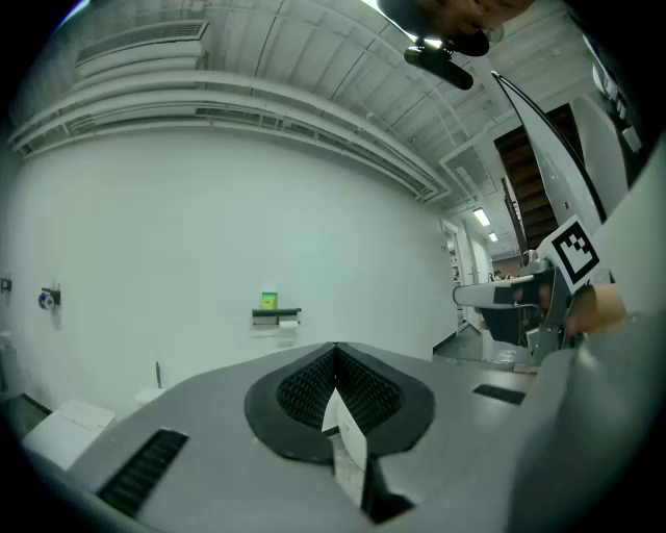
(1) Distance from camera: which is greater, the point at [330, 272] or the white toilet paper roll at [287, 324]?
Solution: point at [330, 272]
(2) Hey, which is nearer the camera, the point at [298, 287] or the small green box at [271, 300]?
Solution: small green box at [271, 300]
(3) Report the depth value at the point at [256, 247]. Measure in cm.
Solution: 100.4
